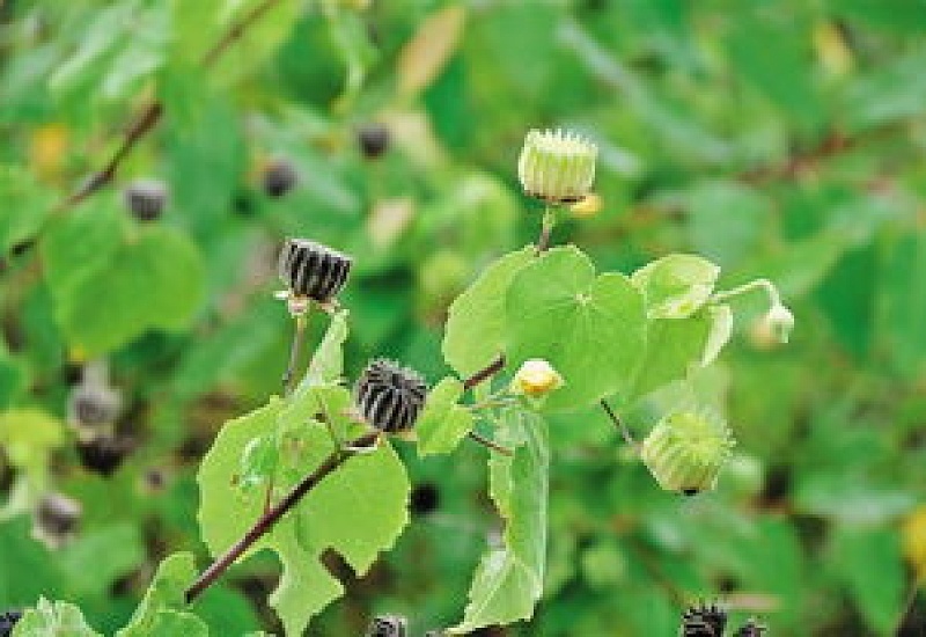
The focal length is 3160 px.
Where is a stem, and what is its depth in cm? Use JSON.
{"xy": [273, 515], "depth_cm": 65.8}
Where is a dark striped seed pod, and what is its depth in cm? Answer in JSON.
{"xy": [389, 396], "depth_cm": 63.8}
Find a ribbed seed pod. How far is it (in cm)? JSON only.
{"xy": [688, 452], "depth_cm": 65.1}
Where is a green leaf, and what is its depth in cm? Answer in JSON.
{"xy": [577, 326], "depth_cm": 65.4}
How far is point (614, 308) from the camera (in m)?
0.65
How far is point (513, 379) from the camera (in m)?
0.65
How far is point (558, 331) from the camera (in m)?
0.66
